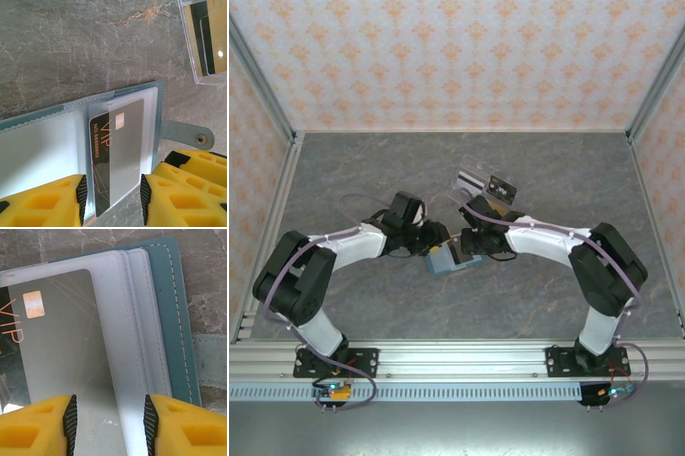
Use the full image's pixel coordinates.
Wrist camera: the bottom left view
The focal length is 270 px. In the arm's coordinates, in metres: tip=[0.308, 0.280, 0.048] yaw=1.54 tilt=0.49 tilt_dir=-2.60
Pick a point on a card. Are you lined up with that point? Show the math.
Card: pixel (51, 348)
Where the gripper would land: (124, 386)
Offset right in the image ≈ -0.031 m
Offset up in the image ≈ 0.015 m
Image right, in the arm's axes = (cos(yaw), sin(yaw)) = (cos(1.54), sin(1.54)) = (0.031, 1.000)
Image up, in the arm's axes = (-sin(yaw), cos(yaw)) = (-1.000, 0.031)
Move = offset right × image right + offset up × image up = -0.031 × (0.031, 1.000) + 0.015 × (-1.000, 0.031) = (-0.016, -0.031) m
Goal = tip + move = (0.308, 0.280) + (-0.016, -0.031) = (0.292, 0.249) m
Length of the move = √((-0.016)² + (-0.031)²) = 0.035 m
Lined up (within 0.02 m)? 0.035 ≥ 0.02, so no
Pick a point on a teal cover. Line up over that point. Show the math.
Teal cover: pixel (176, 321)
Where the gripper would land: (124, 386)
Offset right in the image ≈ 0.021 m
Offset up in the image ≈ 0.028 m
Image right, in the arm's axes = (cos(yaw), sin(yaw)) = (cos(1.54), sin(1.54)) = (0.031, 1.000)
Image up, in the arm's axes = (-sin(yaw), cos(yaw)) = (-1.000, 0.031)
Move = offset right × image right + offset up × image up = 0.021 × (0.031, 1.000) + 0.028 × (-1.000, 0.031) = (-0.027, 0.022) m
Goal = tip + move = (0.308, 0.280) + (-0.027, 0.022) = (0.281, 0.302) m
Length of the move = √((-0.027)² + 0.022²) = 0.035 m
Lined up before the move (within 0.02 m)? 0.035 ≥ 0.02, so no
